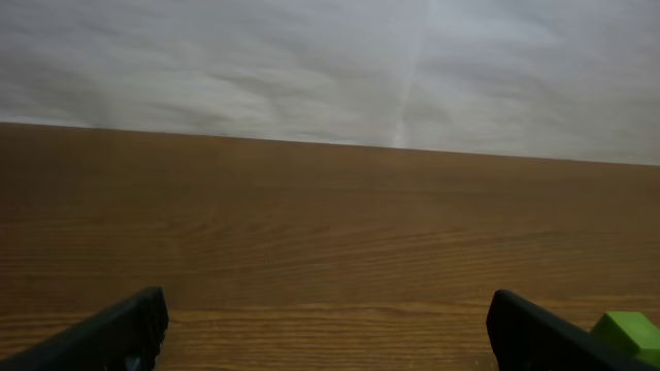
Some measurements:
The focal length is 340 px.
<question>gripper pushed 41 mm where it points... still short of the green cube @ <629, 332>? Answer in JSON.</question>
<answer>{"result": true}</answer>
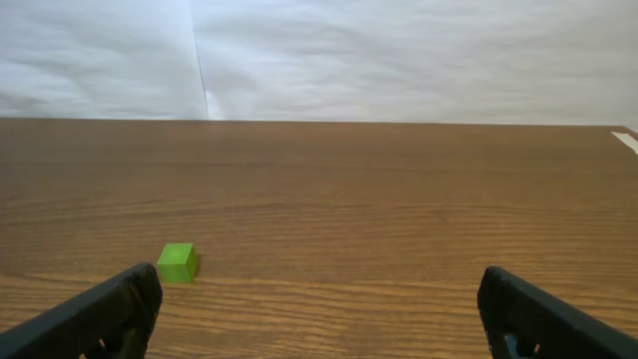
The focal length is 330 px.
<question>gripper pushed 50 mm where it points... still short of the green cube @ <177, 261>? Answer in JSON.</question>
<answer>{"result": true}</answer>
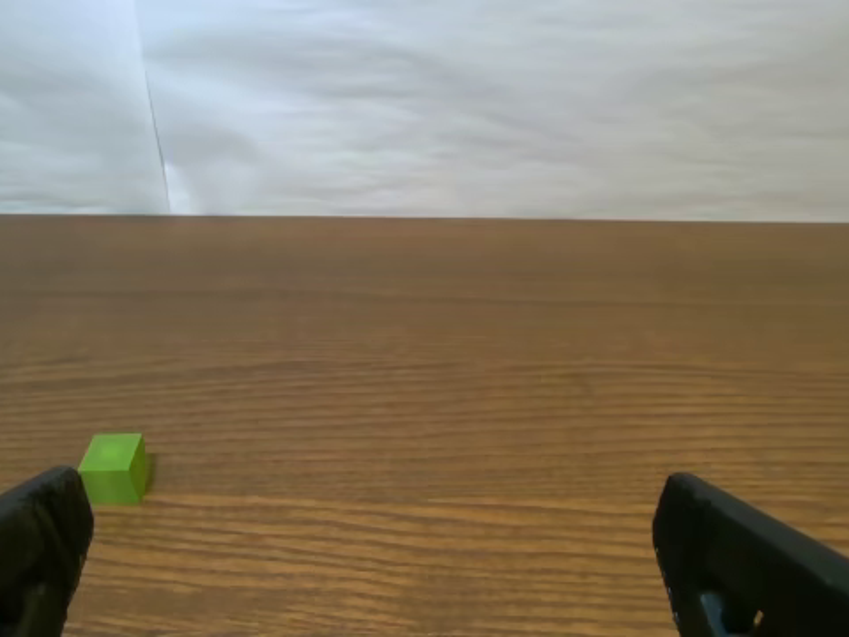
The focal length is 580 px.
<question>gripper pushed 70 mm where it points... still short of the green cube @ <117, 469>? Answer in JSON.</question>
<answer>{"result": true}</answer>
